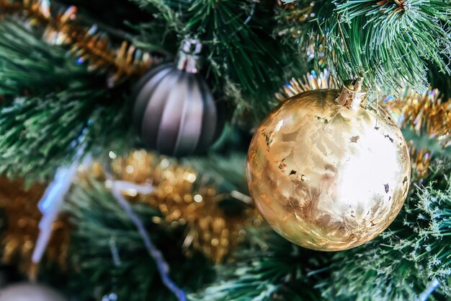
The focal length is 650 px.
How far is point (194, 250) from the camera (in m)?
0.524
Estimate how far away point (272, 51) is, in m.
0.385
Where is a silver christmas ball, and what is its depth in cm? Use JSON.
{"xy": [176, 109], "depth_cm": 40.1}
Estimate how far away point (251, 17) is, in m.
0.376
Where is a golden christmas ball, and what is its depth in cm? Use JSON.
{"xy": [328, 169], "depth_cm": 32.9}
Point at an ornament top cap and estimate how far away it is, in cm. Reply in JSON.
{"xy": [189, 55], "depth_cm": 40.1}
